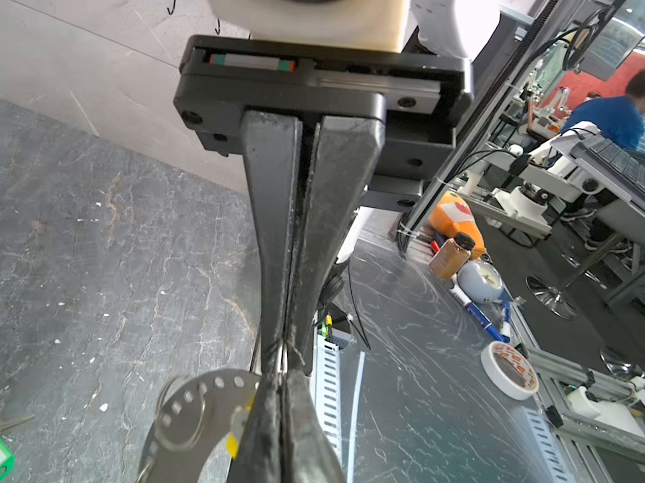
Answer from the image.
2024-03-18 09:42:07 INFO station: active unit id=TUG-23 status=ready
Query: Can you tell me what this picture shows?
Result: A dark two-fingered gripper points down over a scratched grey work surface with tape, pens and a bottle on it, while a person in blue sits in a workshop or lab behind.
Query: What's the distance from my viewpoint to the surface at <232, 330> in cm? Just the number.
Result: 50.6
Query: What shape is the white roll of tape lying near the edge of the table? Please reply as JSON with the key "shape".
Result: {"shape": "ring"}
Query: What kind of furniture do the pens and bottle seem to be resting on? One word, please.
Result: Table
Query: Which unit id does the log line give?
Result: The log line gives the unit id as TUG-23.
Query: Of the two, the surface at <196, 116> and the tape roll at <510, 369>, which is closest to the camera?
Result: surface at <196, 116>
Query: How far is the surface at <333, 66> from me, looking through this camera in cm? Just the number.
Result: 11.1
